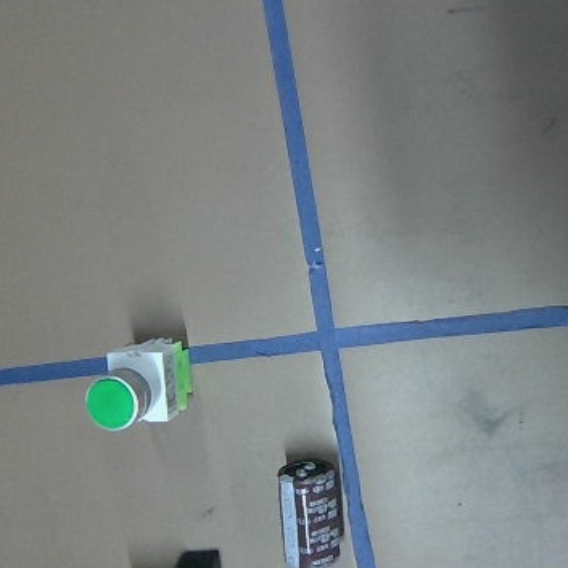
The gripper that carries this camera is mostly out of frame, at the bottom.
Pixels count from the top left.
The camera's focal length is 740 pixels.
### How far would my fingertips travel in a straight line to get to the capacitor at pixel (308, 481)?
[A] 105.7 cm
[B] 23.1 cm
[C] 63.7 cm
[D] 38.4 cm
[B] 23.1 cm

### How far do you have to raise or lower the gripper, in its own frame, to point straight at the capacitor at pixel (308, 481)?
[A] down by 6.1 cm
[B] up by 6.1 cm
[A] down by 6.1 cm

